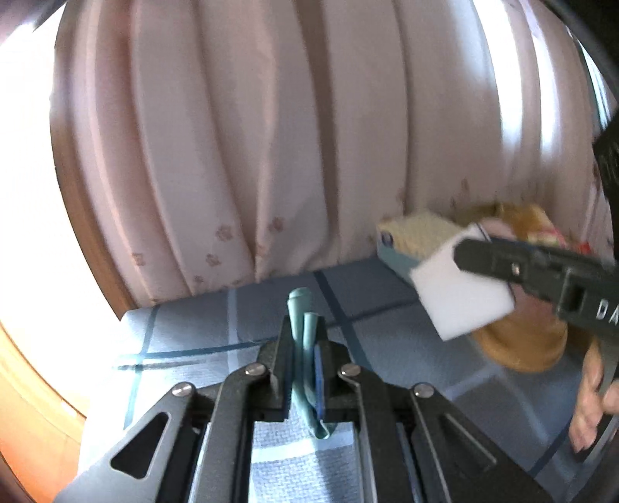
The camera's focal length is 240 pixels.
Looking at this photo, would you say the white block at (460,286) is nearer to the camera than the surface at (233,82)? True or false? True.
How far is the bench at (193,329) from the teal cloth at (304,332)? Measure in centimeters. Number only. 17.9
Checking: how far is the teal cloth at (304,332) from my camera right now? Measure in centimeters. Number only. 9.9
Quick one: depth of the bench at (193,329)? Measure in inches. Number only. 9.0
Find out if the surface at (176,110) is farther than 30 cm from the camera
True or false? False.
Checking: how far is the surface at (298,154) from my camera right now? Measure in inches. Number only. 8.1
